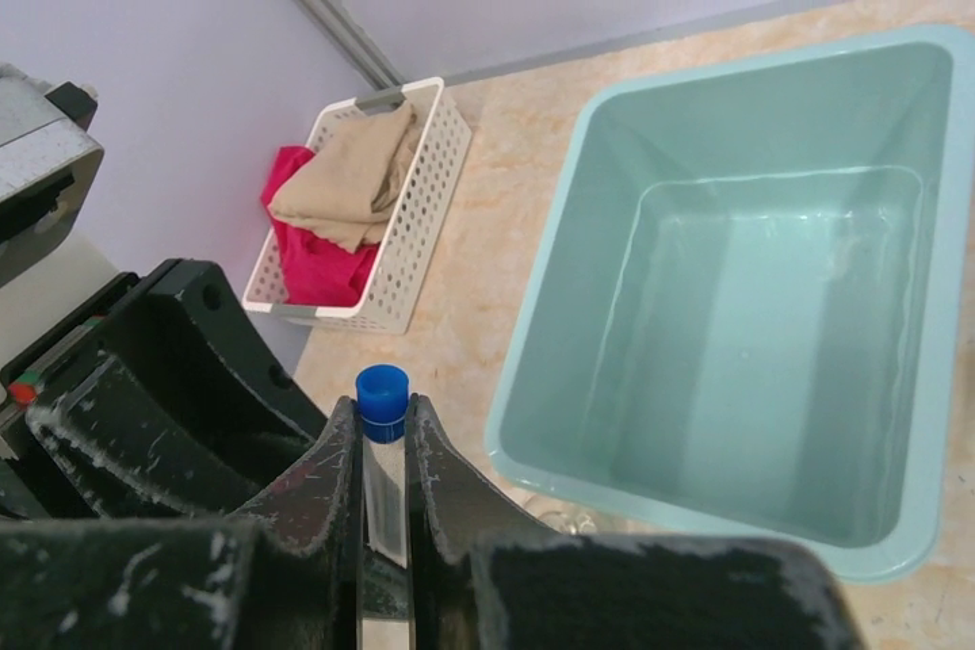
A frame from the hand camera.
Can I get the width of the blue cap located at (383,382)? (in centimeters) 1.1 cm
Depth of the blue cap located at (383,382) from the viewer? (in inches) 5.3 in
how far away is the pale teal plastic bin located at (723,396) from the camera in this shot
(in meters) 0.424 m
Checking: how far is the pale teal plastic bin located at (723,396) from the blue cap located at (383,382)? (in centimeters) 37.5 cm
